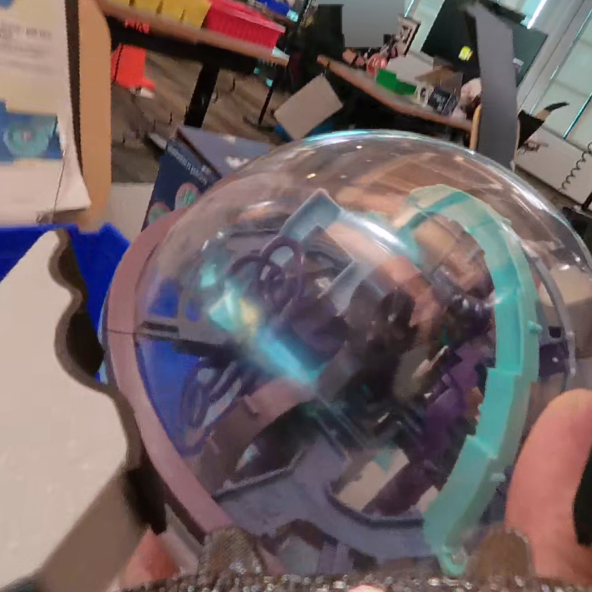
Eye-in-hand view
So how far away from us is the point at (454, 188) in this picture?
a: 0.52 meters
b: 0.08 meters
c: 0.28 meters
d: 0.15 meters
d
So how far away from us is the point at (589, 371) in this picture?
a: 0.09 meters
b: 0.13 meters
b
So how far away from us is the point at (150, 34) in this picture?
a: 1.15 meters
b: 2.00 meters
b
